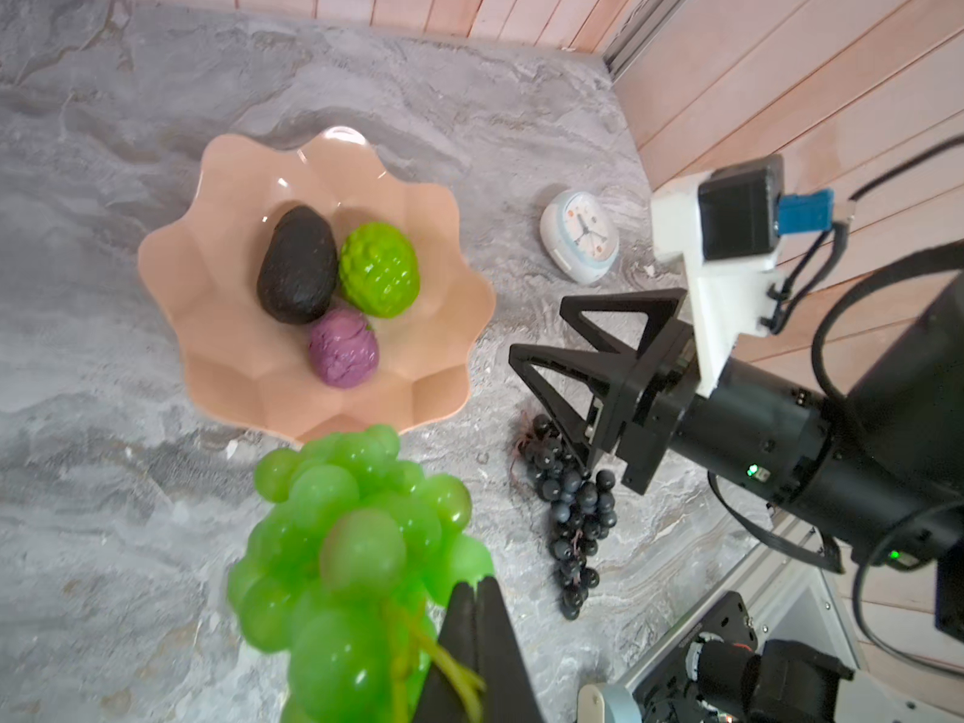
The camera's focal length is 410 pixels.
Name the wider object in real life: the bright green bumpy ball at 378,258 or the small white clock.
the small white clock
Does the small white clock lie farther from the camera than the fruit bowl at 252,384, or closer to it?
farther
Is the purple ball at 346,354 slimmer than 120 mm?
yes
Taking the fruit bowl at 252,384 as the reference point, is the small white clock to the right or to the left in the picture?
right
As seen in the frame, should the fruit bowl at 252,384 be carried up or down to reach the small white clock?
up
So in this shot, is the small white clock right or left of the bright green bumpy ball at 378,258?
right
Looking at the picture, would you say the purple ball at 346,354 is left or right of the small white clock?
left
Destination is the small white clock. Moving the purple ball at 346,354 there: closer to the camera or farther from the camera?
farther
